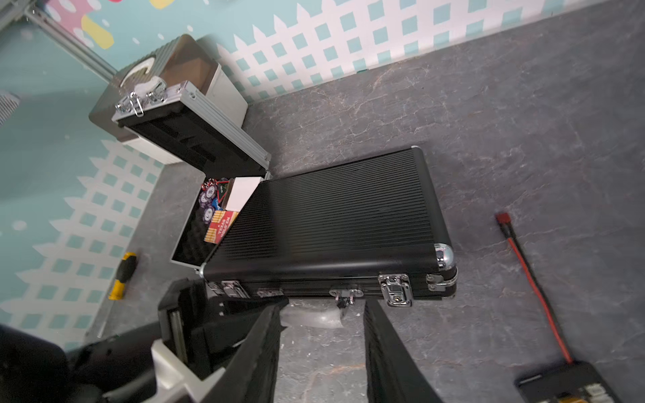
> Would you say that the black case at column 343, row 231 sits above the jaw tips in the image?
yep
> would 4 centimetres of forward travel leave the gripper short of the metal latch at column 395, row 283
yep
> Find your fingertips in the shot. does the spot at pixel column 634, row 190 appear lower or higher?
higher
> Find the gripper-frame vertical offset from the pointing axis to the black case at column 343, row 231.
down: 4.8 centimetres
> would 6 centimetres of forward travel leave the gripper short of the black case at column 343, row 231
yep
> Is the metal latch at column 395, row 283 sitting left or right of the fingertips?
right
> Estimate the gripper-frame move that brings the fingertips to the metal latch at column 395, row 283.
right: 6.5 centimetres, down: 6.0 centimetres, forward: 7.9 centimetres
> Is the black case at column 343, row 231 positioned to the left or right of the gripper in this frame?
right
